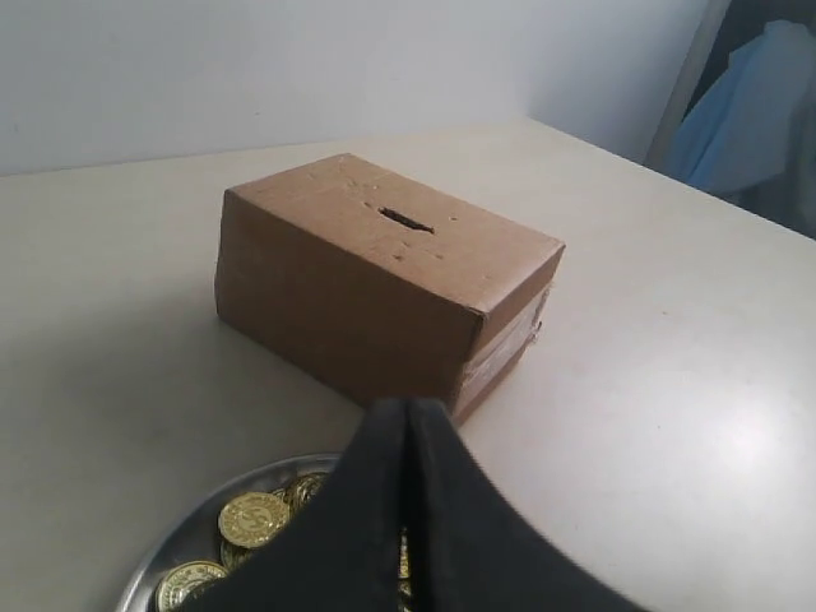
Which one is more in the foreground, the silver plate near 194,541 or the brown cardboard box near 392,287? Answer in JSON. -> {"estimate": "silver plate"}
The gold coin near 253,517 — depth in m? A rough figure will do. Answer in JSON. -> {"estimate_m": 0.31}
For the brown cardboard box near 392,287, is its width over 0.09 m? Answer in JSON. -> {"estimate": true}
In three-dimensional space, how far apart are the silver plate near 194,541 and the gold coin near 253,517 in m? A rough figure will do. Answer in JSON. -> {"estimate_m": 0.03}
